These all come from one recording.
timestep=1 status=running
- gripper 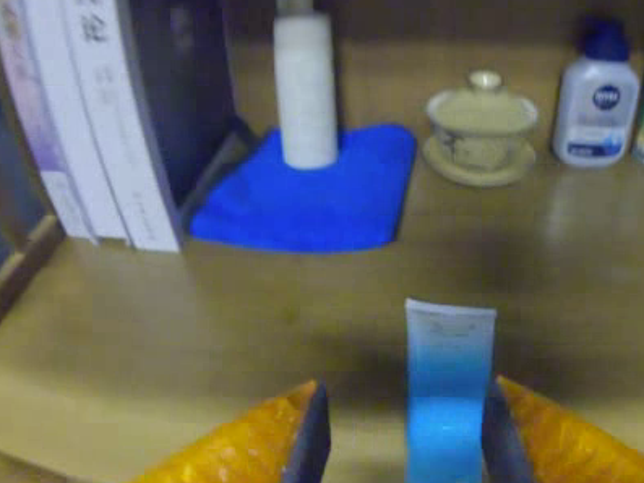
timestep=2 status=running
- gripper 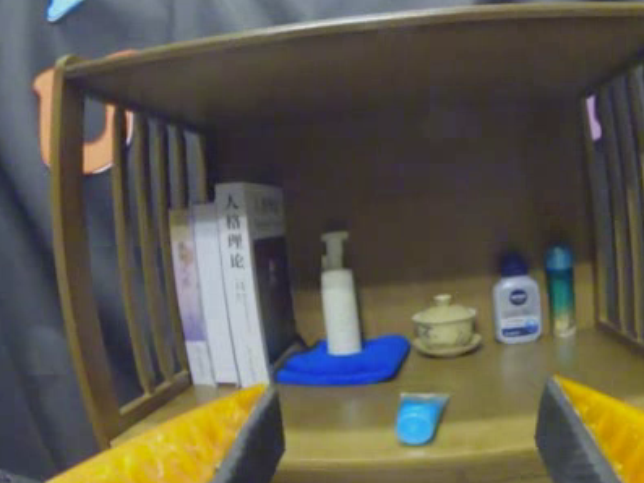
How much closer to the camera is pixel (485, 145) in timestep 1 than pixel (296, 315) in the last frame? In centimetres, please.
39.4

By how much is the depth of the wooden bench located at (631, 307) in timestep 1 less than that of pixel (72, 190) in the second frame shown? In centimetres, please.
16.5

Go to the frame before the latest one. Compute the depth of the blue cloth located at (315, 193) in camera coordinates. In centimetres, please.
35.9

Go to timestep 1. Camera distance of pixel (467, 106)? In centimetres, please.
34.6

